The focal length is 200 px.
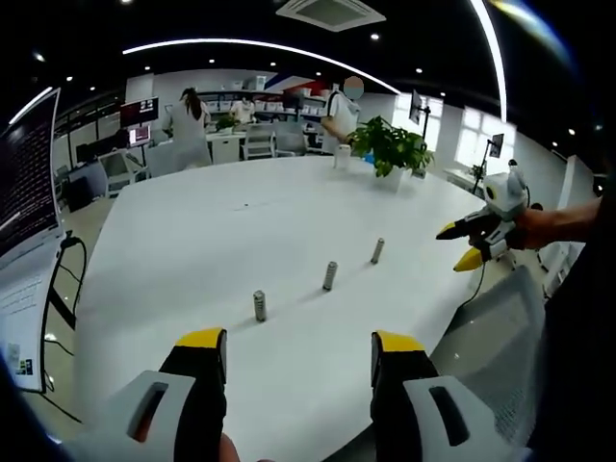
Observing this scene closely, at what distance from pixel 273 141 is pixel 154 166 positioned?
2278 millimetres

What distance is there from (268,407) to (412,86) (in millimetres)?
6862

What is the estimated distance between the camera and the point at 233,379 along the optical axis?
19.7 centimetres

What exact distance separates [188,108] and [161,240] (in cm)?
219.7

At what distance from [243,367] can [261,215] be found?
0.41m

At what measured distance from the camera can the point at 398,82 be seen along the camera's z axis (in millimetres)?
4023

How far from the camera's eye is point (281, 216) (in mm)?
556

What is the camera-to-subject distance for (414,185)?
108.3 centimetres

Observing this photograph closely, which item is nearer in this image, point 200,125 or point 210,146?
point 200,125

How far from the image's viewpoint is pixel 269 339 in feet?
0.83

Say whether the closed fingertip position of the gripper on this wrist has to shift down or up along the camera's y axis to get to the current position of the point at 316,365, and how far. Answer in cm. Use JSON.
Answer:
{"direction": "down", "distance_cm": 10.4}

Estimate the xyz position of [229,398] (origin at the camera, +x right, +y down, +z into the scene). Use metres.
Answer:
(-0.086, 0.186, 0.174)

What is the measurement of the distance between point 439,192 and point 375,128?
2.119 feet

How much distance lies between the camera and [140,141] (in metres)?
2.07

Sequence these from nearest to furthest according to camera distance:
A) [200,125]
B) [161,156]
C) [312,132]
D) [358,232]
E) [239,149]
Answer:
[358,232]
[161,156]
[200,125]
[239,149]
[312,132]

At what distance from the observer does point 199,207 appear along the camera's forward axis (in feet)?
1.86

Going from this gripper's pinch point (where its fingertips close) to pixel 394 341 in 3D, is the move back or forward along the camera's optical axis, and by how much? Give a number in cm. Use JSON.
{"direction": "back", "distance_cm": 2.9}

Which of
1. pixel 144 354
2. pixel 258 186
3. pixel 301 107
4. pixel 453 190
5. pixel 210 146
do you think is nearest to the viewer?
pixel 144 354

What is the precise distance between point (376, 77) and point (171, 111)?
5.41 meters

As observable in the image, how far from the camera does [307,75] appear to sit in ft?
15.69

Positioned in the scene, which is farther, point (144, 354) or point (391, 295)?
point (391, 295)

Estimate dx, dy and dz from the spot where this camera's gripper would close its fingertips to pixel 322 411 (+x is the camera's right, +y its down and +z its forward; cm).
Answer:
(1.9, 14.0, 5.8)

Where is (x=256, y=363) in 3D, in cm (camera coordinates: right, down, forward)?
(-6.0, 15.8, 22.2)

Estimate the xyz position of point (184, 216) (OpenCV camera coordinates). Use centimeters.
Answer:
(-34.2, -6.8, 51.6)

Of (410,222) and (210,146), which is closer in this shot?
(410,222)

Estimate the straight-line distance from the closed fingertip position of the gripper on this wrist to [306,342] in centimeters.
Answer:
16.4

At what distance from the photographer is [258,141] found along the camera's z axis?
2782mm
